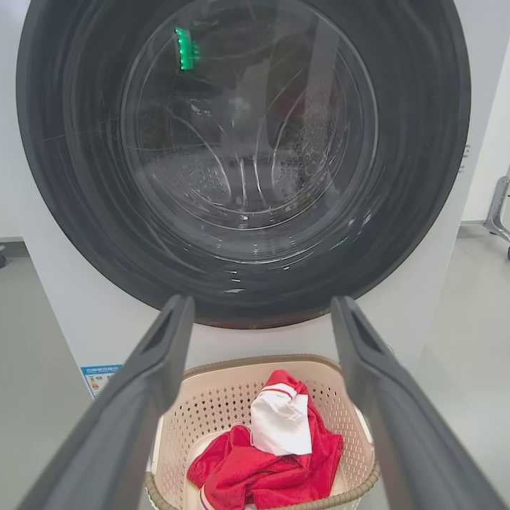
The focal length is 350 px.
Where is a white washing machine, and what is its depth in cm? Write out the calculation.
Location: (235, 139)
Edge pixels: (4, 188), (467, 188)
Size in the image = 467 - 4 = 463 px
True size ≈ 56.8 cm
Distance from the camera = focal length * true size / size in the image = 350 * 56.8 / 463 = 42.9 cm
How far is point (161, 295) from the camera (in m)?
0.442
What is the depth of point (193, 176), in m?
0.452
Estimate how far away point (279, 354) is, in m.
0.564
